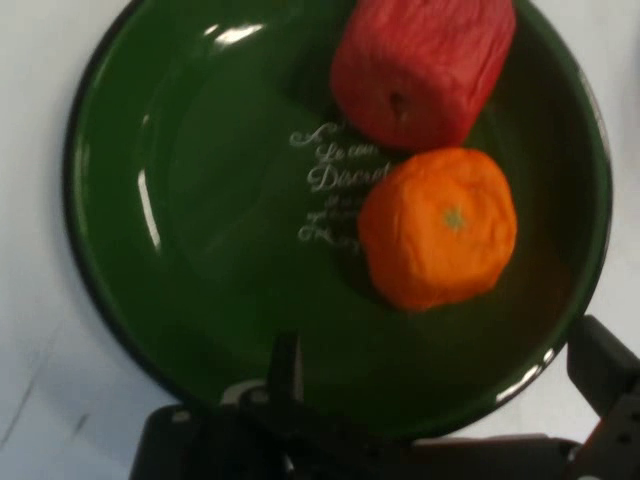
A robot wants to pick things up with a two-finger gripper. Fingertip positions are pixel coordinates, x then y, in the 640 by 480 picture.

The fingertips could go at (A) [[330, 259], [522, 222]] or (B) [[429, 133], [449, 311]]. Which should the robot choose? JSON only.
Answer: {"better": "A", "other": "blocked"}

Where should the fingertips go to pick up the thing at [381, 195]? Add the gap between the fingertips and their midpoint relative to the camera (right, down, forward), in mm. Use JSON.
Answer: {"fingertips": [[333, 263], [517, 212]], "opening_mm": 84, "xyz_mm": [45, -1, 255]}

